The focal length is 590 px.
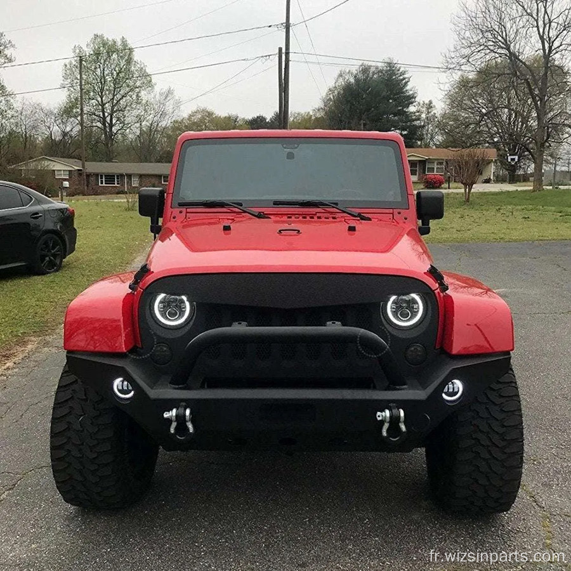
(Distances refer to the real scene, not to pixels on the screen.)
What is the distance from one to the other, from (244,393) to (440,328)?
848mm

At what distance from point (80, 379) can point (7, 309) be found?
5067 millimetres

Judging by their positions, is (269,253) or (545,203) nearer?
(269,253)

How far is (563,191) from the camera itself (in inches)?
1357

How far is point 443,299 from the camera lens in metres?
2.50

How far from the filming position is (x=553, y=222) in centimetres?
1900

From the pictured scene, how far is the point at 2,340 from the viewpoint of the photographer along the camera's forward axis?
5.88m

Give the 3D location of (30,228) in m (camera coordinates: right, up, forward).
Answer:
(-3.69, 0.83, 8.56)

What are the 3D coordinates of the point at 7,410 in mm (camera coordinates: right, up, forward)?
(-1949, -875, 4156)

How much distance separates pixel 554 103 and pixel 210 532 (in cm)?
3926

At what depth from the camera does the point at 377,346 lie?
7.43ft

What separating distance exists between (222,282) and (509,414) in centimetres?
137

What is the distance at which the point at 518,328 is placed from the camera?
247 inches

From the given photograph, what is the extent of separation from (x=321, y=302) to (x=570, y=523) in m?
1.58

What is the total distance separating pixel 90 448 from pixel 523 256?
10.7 m

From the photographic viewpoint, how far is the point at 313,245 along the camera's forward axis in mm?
2736

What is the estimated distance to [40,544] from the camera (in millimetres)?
2572

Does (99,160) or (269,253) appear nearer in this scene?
(269,253)

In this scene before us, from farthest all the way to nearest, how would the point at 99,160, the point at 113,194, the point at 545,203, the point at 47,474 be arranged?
the point at 99,160, the point at 113,194, the point at 545,203, the point at 47,474

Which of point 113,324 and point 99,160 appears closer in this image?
point 113,324

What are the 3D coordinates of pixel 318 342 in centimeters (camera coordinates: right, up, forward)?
(13, -22, 227)

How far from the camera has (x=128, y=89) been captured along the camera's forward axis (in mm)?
63531

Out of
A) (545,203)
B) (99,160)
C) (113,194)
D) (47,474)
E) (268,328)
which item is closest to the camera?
(268,328)
